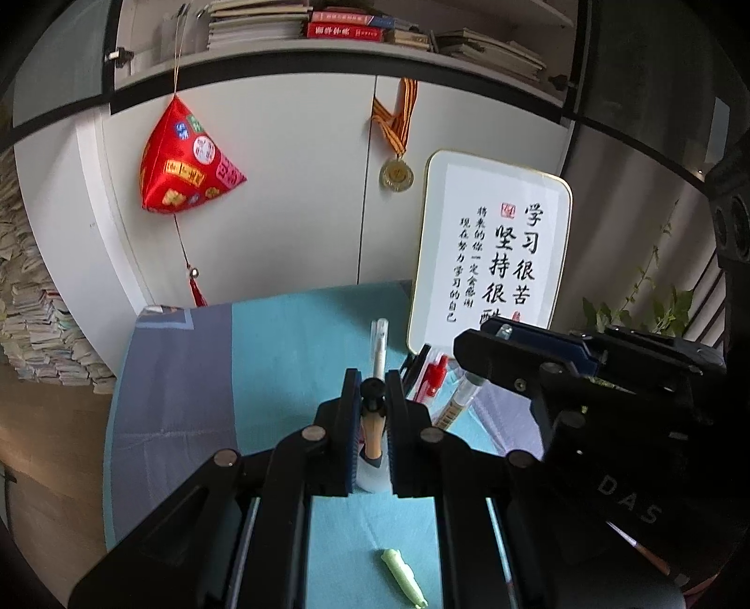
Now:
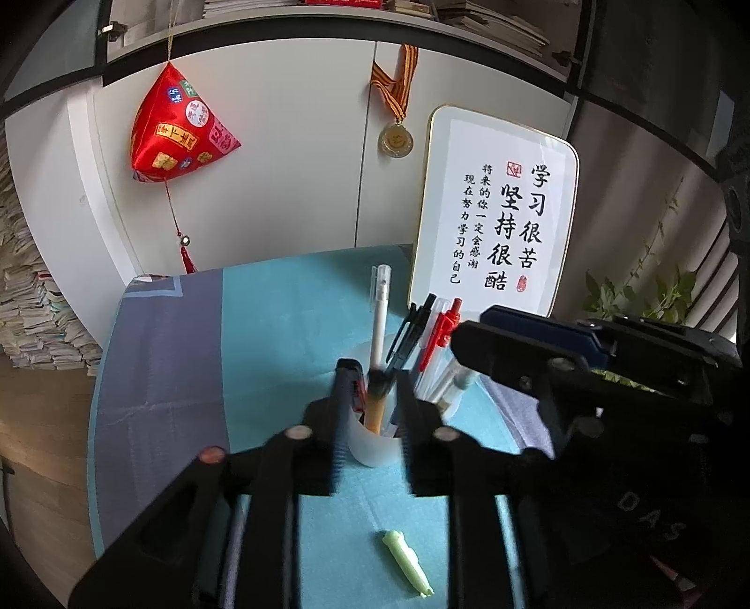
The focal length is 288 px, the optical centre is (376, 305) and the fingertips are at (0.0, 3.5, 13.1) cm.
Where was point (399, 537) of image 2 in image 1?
[396, 555]
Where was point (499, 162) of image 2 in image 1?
[493, 204]
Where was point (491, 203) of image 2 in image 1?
[485, 245]
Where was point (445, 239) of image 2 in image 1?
[441, 281]
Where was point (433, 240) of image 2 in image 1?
[431, 281]
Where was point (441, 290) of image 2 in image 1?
[437, 333]
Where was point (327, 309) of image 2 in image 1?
[333, 346]
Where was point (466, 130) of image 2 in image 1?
[462, 174]
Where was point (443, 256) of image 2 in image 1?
[440, 297]
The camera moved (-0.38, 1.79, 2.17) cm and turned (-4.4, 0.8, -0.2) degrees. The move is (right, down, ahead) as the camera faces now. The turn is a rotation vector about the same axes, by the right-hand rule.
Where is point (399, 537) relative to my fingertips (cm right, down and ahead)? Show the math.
Match in image 1: (396, 555)
Lens distortion: too large to triangulate
Estimated depth ≈ 16.2 cm
Right of the camera ≈ 1.7 cm
Down from the camera ≈ 17.3 cm
Offset = (right, down, depth) − fingertips = (1.7, 17.3, 16.2) − (0.0, 3.5, 13.1) = (1.7, 13.8, 3.1) cm
Would closing now pinch that exact spot? no
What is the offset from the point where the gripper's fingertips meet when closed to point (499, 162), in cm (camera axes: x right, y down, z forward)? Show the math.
Match in image 1: (493, 204)
Lens distortion: too large to triangulate
Estimated depth ≈ 25.5 cm
Right of the camera ≈ 12.9 cm
Down from the camera ≈ -15.1 cm
Offset = (right, down, depth) − fingertips = (12.9, -15.1, 25.5) − (0.0, 3.5, 13.1) = (12.9, -18.6, 12.4) cm
Would closing now pinch that exact spot? no
